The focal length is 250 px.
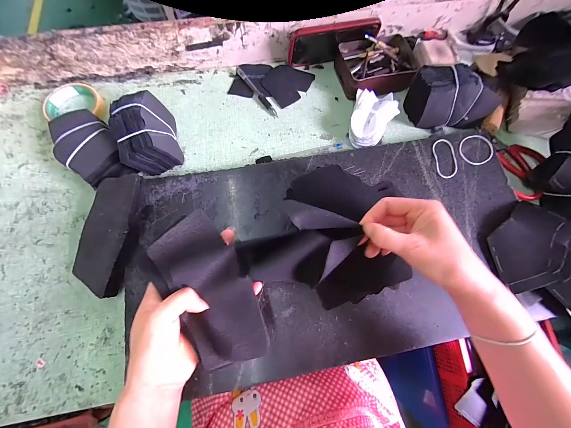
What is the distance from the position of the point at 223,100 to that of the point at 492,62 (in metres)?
0.508

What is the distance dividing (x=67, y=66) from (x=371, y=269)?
61.3 cm

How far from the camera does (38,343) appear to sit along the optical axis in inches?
12.79

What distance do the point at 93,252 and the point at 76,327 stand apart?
4.16 inches

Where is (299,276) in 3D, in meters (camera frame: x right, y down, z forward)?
(0.016, 0.071, 0.278)

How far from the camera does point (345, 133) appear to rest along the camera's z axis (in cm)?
44.1

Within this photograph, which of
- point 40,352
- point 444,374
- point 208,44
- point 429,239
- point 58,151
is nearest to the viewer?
point 429,239

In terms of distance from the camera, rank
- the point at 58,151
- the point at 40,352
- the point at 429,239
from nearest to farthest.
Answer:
the point at 429,239 → the point at 40,352 → the point at 58,151

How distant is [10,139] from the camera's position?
41.6 centimetres

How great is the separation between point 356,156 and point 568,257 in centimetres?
30.8

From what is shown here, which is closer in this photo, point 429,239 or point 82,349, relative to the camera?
point 429,239

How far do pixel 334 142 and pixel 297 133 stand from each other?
6.9cm

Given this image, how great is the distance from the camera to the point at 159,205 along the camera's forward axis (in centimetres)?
36.1

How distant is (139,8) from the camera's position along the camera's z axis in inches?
64.89

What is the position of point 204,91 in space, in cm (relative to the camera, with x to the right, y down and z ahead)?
(-15.3, -23.0, 46.3)

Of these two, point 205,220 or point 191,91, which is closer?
point 205,220

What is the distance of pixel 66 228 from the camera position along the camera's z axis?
1.224 ft

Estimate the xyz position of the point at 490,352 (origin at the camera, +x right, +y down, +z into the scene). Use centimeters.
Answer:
(20.0, 13.5, 24.0)

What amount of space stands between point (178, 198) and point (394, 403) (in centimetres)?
49.0

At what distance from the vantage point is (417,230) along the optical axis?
242 millimetres

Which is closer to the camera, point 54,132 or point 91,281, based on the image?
point 91,281

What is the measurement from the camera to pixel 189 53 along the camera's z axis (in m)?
0.447

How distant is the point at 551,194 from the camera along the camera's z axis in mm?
395
